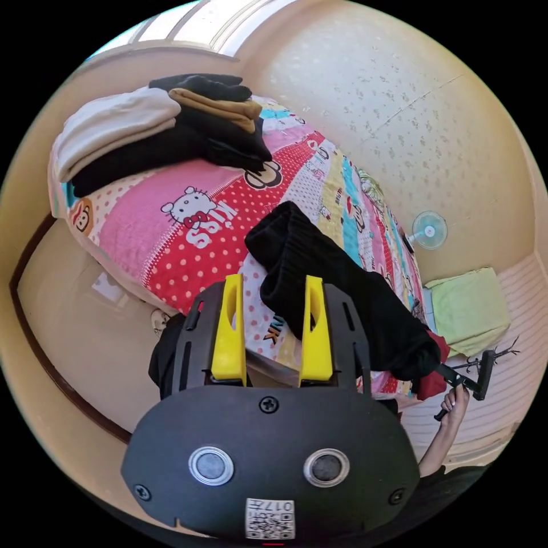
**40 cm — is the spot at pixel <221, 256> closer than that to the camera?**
Yep

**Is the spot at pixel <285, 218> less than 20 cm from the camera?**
Nope

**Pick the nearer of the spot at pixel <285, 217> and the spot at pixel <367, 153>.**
spot at pixel <285, 217>

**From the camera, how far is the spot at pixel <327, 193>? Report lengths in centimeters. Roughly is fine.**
63

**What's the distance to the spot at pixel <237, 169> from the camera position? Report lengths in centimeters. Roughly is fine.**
38

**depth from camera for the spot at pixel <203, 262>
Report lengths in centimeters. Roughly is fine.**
25

